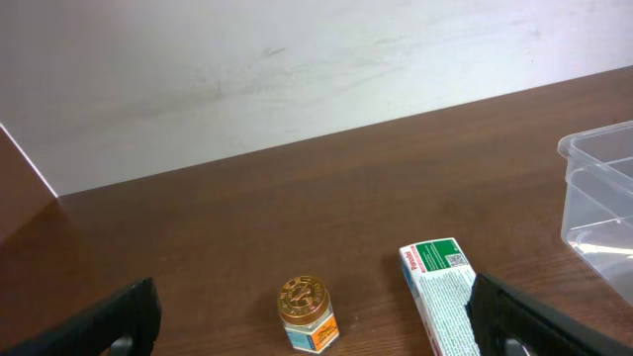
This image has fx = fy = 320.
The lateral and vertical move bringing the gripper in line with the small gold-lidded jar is 9 millimetres to the left and 114 millimetres down.
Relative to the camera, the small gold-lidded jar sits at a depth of 235 millimetres.
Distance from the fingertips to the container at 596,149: 285 millimetres.
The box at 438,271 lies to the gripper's right.
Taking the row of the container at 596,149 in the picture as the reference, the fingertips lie below it.
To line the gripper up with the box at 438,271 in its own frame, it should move 100 millimetres to the right and 112 millimetres down.
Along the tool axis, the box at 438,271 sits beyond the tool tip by 133 millimetres.
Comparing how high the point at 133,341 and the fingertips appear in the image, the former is lower.
